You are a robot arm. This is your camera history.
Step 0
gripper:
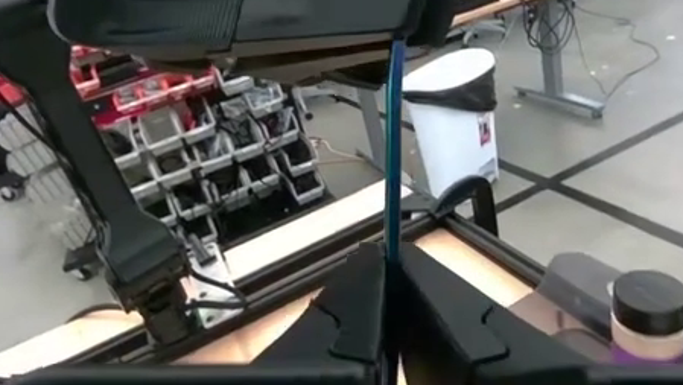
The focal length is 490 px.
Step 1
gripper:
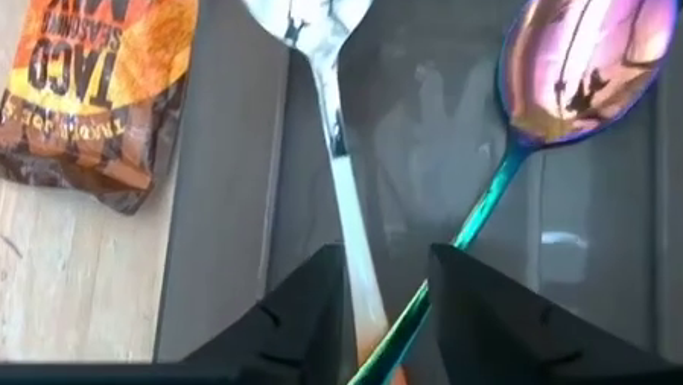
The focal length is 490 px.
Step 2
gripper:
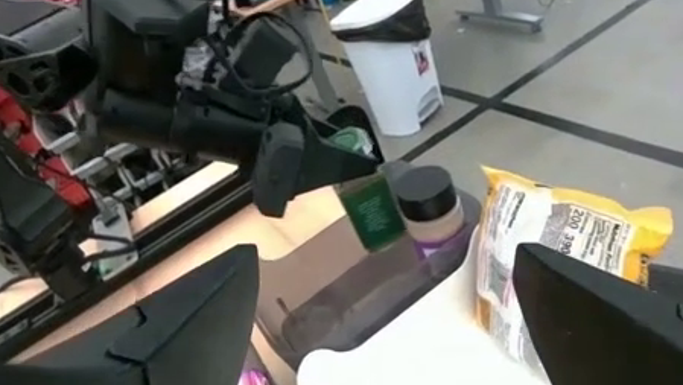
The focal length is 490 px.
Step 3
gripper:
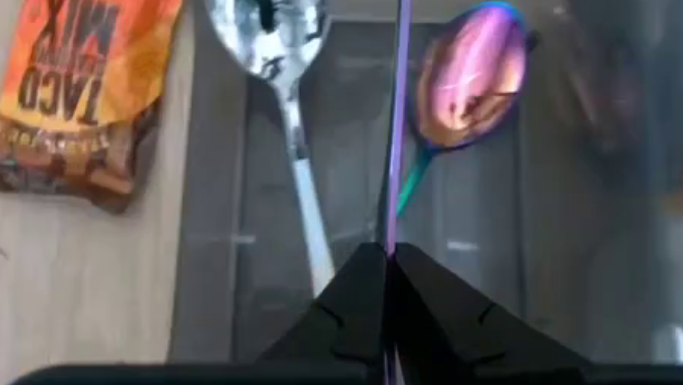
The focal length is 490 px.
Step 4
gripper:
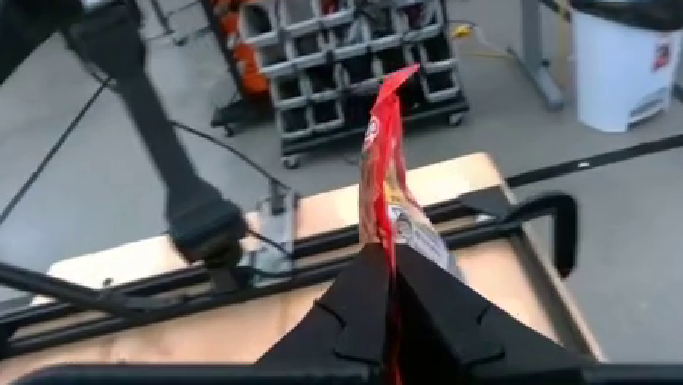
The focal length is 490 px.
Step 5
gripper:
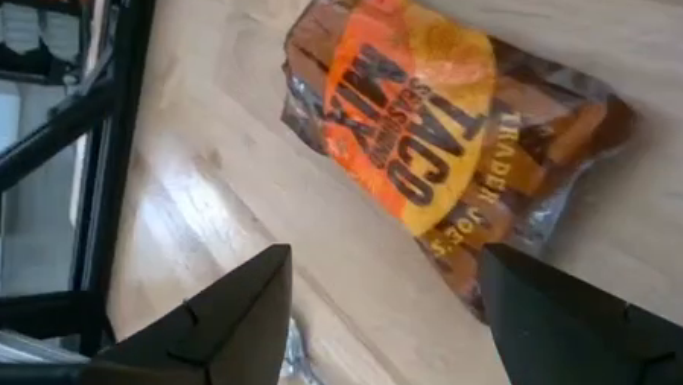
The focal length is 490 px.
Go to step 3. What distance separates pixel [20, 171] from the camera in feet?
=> 0.7 ft
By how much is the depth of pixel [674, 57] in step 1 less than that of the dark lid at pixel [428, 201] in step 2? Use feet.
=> 0.7 ft
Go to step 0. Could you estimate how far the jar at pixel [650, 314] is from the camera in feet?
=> 1.1 ft
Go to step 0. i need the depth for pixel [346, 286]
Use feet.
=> 0.3 ft
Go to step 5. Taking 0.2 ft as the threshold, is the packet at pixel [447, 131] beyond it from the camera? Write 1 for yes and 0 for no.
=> 1
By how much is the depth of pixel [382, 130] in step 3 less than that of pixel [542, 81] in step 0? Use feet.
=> 10.3 ft
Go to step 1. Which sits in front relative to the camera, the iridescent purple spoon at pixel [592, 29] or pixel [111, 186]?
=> the iridescent purple spoon at pixel [592, 29]
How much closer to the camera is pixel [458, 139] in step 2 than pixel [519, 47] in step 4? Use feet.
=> 2.0 ft
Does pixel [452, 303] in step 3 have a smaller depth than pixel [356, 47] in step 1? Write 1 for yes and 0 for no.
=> 1
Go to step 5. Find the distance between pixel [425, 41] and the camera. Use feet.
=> 0.5 ft
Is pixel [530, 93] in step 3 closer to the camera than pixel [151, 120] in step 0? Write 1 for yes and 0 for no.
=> 1
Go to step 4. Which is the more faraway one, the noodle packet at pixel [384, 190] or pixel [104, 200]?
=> pixel [104, 200]
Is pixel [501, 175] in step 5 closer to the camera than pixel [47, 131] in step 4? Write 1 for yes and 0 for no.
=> 1
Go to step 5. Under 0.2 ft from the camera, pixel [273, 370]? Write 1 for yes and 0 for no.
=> 0
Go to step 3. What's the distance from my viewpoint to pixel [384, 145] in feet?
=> 0.7 ft
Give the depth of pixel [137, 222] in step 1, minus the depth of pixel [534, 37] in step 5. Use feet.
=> 0.1 ft
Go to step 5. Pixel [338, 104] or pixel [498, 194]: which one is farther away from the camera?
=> pixel [338, 104]
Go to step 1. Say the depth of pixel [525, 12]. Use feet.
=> 0.5 ft
